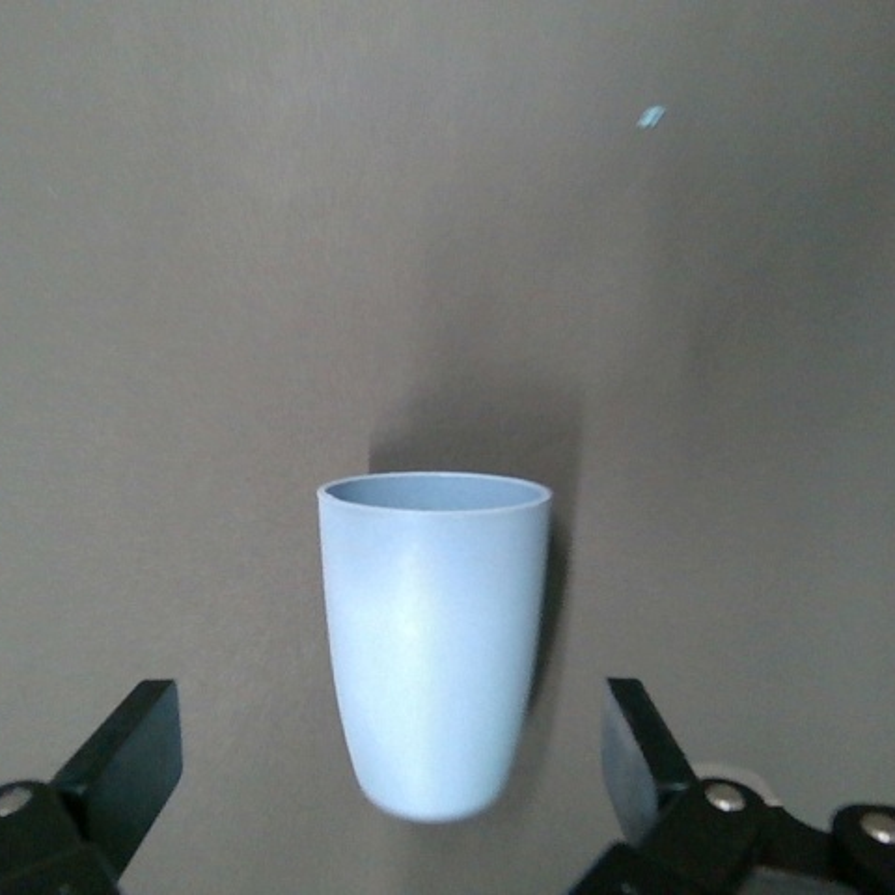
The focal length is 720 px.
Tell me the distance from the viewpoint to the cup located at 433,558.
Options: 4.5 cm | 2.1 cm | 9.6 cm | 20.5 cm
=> 20.5 cm
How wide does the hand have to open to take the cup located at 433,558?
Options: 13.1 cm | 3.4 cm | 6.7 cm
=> 6.7 cm
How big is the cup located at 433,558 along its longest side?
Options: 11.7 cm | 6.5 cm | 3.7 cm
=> 11.7 cm
